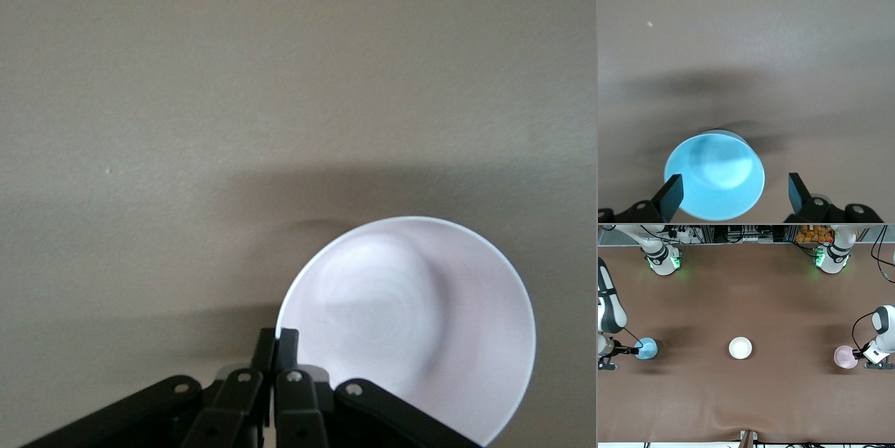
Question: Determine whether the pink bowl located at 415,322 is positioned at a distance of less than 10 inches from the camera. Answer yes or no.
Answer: yes

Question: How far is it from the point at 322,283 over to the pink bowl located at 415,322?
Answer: about 2 inches

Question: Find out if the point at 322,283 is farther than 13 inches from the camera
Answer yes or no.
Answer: no

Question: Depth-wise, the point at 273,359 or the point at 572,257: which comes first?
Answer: the point at 273,359

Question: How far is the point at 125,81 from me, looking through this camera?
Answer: about 7 inches

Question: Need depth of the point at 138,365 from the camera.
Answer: about 8 inches

